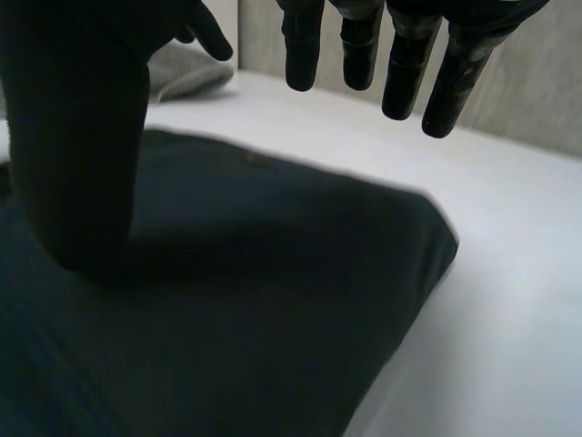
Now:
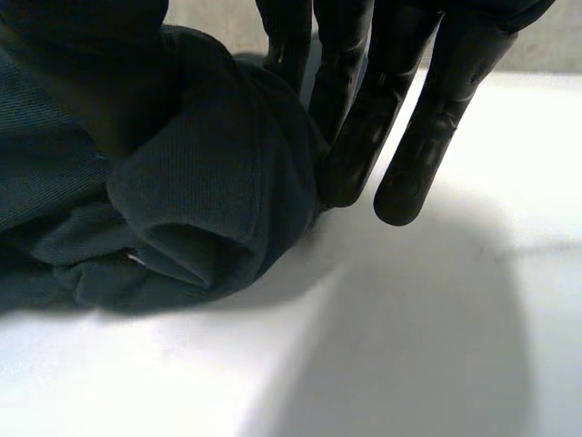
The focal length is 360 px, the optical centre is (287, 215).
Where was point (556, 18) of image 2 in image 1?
out of view
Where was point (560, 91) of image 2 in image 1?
out of view
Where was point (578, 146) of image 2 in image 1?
out of view
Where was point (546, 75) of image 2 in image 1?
out of view
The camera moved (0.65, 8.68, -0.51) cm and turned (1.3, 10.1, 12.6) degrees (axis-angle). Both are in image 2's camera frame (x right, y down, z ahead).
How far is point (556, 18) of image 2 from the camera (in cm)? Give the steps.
Same point in image 1: out of view, so can't triangulate
Depth by eye ≈ 47.9 cm
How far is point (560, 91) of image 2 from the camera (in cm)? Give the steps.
Same point in image 1: out of view, so can't triangulate
Depth by eye ≈ 38.7 cm
